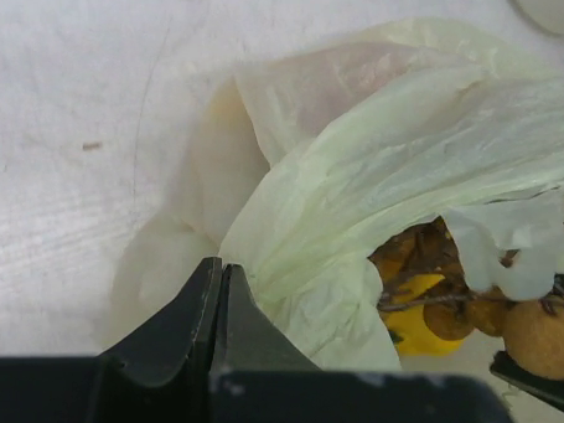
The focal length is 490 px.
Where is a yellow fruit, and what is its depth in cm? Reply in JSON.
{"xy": [553, 345], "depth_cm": 15.5}
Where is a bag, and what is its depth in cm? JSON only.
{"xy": [341, 144], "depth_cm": 16.1}
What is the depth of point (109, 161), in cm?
30.6
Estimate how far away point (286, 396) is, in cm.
3.2
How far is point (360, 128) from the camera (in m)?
0.164
